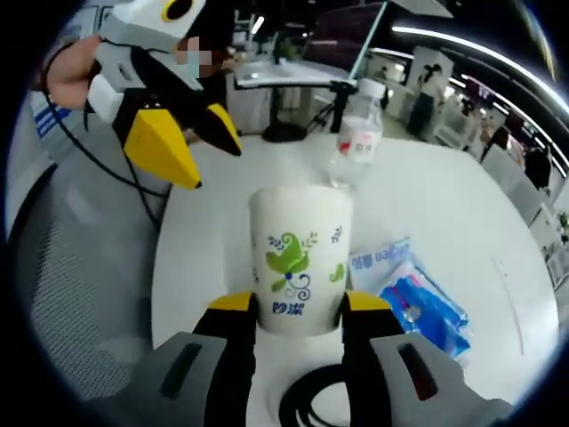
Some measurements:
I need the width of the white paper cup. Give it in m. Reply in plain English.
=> Just about 0.052 m.
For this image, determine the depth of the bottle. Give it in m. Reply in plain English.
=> It's 0.217 m away.
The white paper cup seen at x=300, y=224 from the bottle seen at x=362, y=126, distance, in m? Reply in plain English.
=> Roughly 0.188 m.
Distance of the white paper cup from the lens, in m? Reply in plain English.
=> 0.094 m from the camera.
